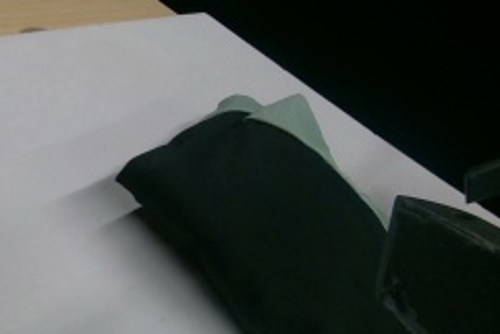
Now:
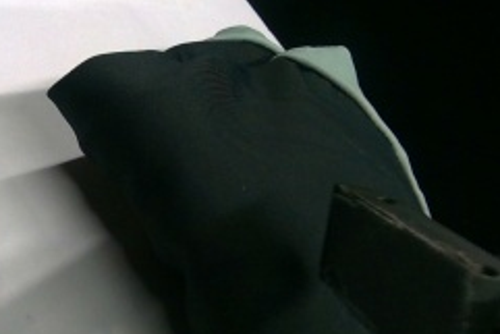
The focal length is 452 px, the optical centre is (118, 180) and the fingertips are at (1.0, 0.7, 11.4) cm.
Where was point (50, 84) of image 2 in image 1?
[115, 170]
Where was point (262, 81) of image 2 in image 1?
[233, 138]
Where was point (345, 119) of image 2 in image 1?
[284, 149]
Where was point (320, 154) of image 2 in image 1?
[265, 175]
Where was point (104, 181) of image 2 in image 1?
[157, 219]
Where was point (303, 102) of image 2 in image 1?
[257, 146]
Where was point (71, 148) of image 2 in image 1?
[133, 203]
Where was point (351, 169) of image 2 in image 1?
[297, 187]
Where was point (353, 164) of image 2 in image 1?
[297, 183]
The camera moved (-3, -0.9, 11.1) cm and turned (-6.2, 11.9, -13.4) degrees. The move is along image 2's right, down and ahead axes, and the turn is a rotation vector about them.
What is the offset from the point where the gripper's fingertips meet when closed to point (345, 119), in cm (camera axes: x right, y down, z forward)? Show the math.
Match in image 1: (284, 149)
Lens distortion: small
Corrected for the turn = (284, 149) rotated by (6.2, -11.9, 13.4) degrees = (193, 130)
Disparity in x = 193 - 345 = -152 px
Pixels from centre = 193 - 118 = 75 px
Depth = (focal length × move right - pixels from centre × move ahead) / disparity = (452 × (-3) - 75 × 11.1) / (-152) = (-1356 - 832.5) / (-152) = -2188.5 / (-152) = 14.4 cm
Right of the camera = (x - centre x) × depth / focal length = (345 - 118) × 14.4 / 452 = 7.2 cm
Down from the camera = (y - centre y) × depth / focal length = (119 - 180) × 14.4 / 452 = -1.9 cm
Offset = (right, down, depth) - fingertips = (7.2, -1.9, 14.4) - (1.0, 0.7, 11.4) = (6.2, -2.6, 3.0) cm
Is that point where the fingertips would close? no
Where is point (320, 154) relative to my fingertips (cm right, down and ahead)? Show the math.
Match in image 1: (265, 175)
Lens distortion: small
Corrected for the turn = (265, 175) rotated by (6.2, -11.9, 13.4) degrees = (170, 150)
Disparity in x = 170 - 320 = -150 px
Pixels from centre = 170 - 118 = 52 px
Depth = (focal length × move right - pixels from centre × move ahead) / disparity = (452 × (-3) - 52 × 11.1) / (-150) = (-1356 - 577.2) / (-150) = -1933.2 / (-150) = 12.9 cm
Right of the camera = (x - centre x) × depth / focal length = (320 - 118) × 12.9 / 452 = 5.8 cm
Down from the camera = (y - centre y) × depth / focal length = (154 - 180) × 12.9 / 452 = -0.7 cm
Offset = (right, down, depth) - fingertips = (5.8, -0.7, 12.9) - (1.0, 0.7, 11.4) = (4.8, -1.4, 1.5) cm
Is that point where the fingertips would close? no
